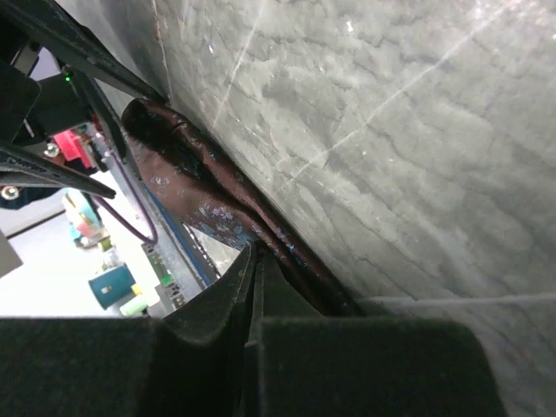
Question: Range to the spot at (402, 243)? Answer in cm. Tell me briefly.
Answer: The estimated depth of the spot at (402, 243) from the camera is 8.2 cm.

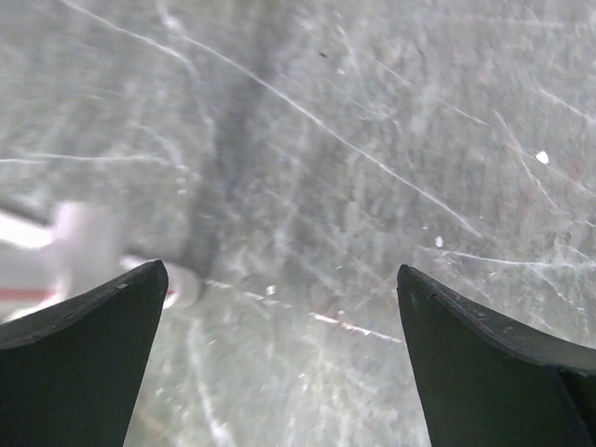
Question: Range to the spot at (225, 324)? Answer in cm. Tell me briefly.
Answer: The estimated depth of the spot at (225, 324) from the camera is 34.0 cm.

